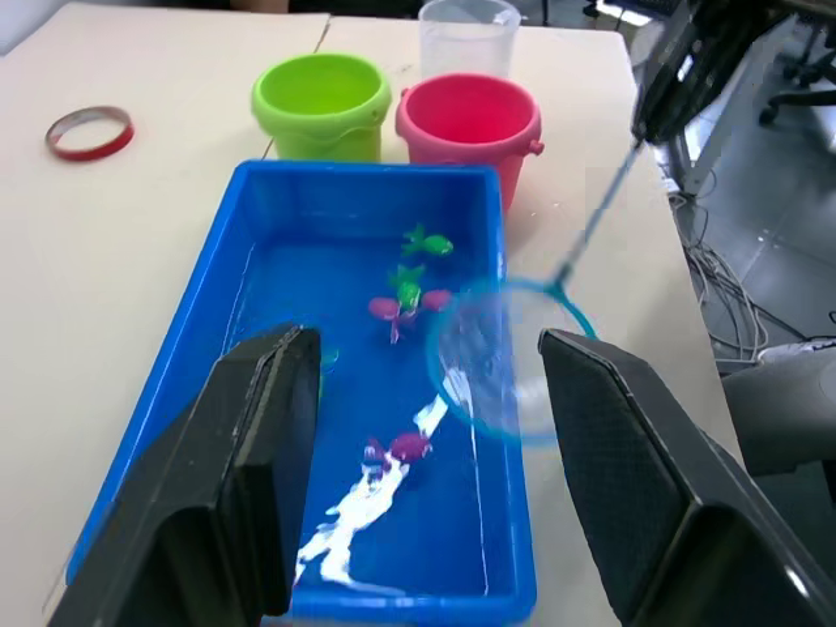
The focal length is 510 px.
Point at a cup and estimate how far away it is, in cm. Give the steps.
Location: (465, 35)
Edges: (419, 39), (514, 39)
Span in pixels = 514 - 419 = 95 px
Physical span ~ 9.4 cm
Depth = focal length * physical span / span in pixels = 510 * 9.4 / 95 = 50.5 cm
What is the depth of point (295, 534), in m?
0.070
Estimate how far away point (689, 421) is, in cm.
6.5
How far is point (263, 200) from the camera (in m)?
0.389
